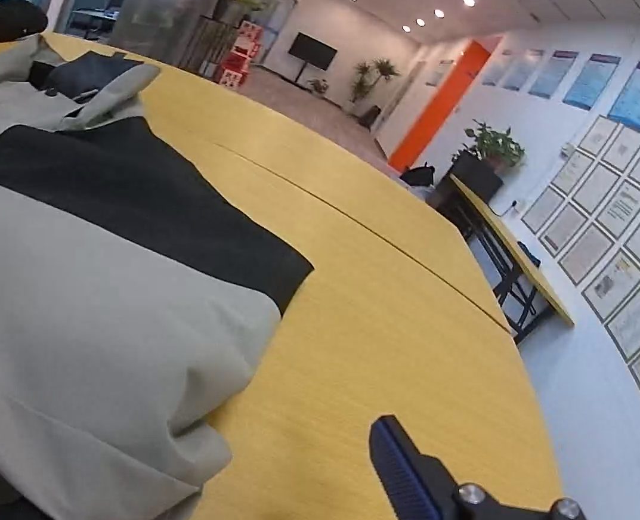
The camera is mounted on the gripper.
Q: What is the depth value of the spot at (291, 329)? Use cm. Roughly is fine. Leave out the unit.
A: 22
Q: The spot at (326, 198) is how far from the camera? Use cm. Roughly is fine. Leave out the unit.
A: 45
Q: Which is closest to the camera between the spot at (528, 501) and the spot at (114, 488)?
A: spot at (114, 488)
